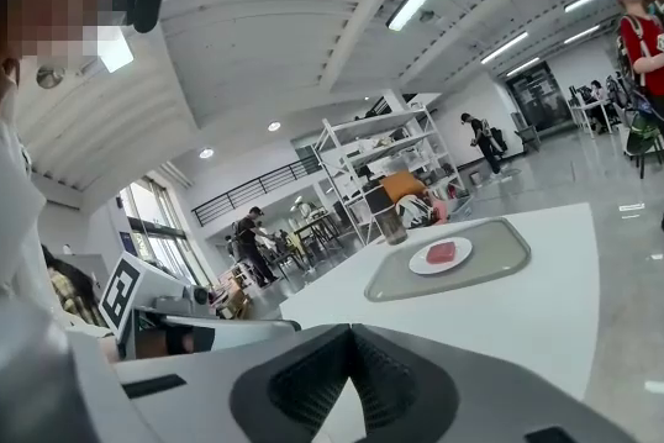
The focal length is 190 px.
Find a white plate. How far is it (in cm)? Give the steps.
Location: (419, 265)
Edges: (408, 266), (472, 245)
Span in pixels = √((472 − 408)² + (266 − 245)²) = 67 px
Actual span ≈ 16.0 cm
Distance = focal length × actual span ÷ span in pixels = 190 × 16.0 ÷ 67 = 45.4 cm
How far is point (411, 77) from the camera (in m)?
3.10
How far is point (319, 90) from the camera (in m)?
2.58
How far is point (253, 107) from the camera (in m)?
2.18
